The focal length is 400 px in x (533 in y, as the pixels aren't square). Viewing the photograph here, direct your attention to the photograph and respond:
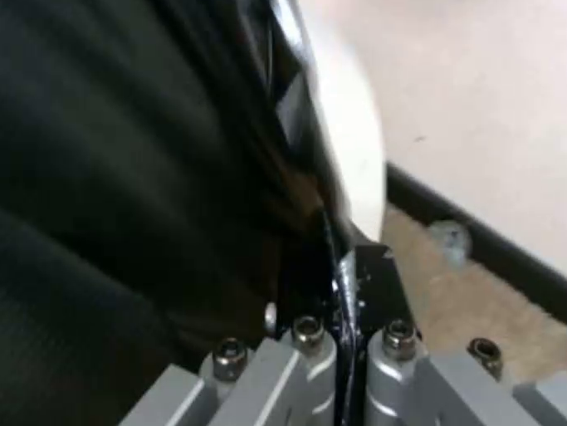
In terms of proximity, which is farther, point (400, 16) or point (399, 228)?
point (399, 228)

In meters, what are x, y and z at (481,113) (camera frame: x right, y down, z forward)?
(0.214, -0.081, 0.425)

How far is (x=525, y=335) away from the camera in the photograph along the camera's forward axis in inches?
19.60

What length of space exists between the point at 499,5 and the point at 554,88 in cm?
7.8

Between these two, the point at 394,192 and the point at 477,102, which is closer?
the point at 477,102

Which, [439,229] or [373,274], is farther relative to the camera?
[439,229]

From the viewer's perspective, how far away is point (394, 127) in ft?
1.725

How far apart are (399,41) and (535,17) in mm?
140

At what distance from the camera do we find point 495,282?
1.736 feet

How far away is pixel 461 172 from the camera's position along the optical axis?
492 mm

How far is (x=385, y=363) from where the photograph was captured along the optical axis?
9.1 centimetres

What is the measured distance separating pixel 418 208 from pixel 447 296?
100 mm

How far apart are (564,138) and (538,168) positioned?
0.042 metres

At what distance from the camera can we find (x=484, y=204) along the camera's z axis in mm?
495

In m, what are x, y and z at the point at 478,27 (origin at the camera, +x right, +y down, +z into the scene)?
(0.186, -0.133, 0.374)

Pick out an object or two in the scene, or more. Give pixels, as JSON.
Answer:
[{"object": "thin film", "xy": [339, 310]}]

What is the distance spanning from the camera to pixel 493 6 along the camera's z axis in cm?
35.2

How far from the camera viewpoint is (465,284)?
531 millimetres
